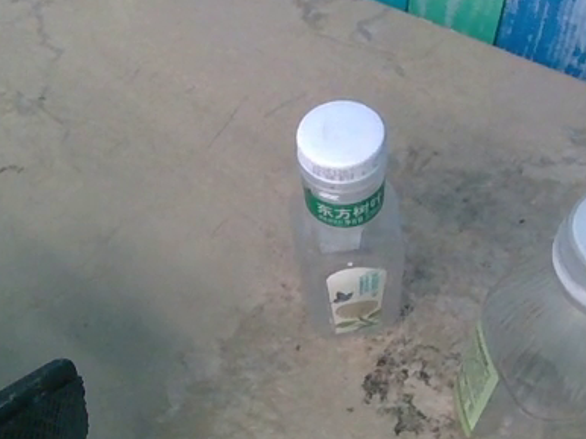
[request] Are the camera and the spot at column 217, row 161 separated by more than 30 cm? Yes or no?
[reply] yes
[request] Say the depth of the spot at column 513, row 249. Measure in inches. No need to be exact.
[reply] In this image, the depth of the spot at column 513, row 249 is roughly 16 in.
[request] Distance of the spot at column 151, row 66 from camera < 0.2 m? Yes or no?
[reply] no
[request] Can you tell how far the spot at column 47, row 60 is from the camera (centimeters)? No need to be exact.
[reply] Seen from the camera, the spot at column 47, row 60 lies at a depth of 56 cm.
